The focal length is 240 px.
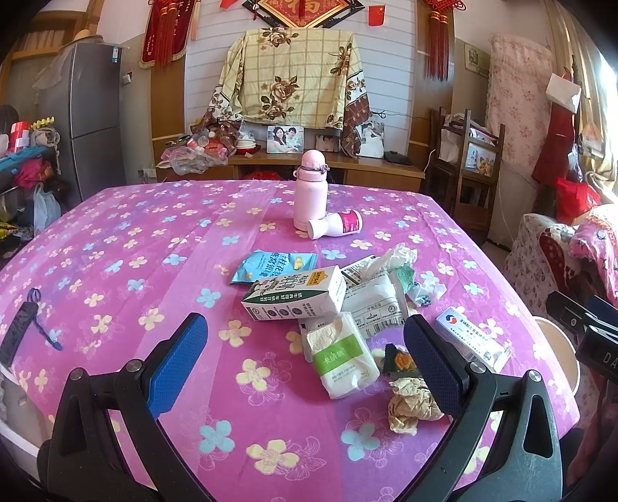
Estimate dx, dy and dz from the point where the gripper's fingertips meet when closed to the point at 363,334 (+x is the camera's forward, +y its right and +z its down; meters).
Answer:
(0.103, 0.060, 0.051)

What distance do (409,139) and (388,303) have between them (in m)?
1.764

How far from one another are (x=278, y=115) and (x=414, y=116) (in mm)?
1015

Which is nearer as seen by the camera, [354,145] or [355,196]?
[355,196]

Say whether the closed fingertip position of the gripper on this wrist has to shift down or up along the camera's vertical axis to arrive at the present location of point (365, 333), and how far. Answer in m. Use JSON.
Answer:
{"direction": "down", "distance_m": 0.049}

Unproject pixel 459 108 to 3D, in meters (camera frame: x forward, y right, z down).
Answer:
(1.334, 1.219, -1.143)

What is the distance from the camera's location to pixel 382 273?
0.275 metres

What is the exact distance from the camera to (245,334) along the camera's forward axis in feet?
0.894

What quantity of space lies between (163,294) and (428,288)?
39.7 centimetres

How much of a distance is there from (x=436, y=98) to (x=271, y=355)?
1.999 meters

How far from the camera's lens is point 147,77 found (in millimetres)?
1232

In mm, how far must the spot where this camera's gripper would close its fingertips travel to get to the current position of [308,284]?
121

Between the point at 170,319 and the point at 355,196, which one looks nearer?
the point at 170,319

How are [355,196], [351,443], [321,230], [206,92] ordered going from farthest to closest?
[206,92], [355,196], [321,230], [351,443]

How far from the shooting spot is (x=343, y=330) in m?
0.224

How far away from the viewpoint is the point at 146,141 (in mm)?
1528

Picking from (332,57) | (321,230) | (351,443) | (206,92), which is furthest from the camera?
(206,92)

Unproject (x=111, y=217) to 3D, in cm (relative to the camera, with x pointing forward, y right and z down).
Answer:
(54.3, -59.7, -10.7)

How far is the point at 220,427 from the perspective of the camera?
0.558ft

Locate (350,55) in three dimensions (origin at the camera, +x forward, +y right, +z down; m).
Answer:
(1.129, 0.285, -1.276)

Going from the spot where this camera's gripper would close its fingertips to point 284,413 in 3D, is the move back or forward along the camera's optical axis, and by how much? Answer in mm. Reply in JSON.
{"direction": "forward", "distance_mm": 61}

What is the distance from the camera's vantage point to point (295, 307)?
0.252m

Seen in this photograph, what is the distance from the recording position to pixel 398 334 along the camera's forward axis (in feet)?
0.917

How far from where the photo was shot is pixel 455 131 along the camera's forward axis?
3.876 feet

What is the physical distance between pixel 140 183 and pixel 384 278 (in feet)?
7.475

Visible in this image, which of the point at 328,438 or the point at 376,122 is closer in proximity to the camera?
the point at 328,438

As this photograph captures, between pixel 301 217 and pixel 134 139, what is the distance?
202.4cm
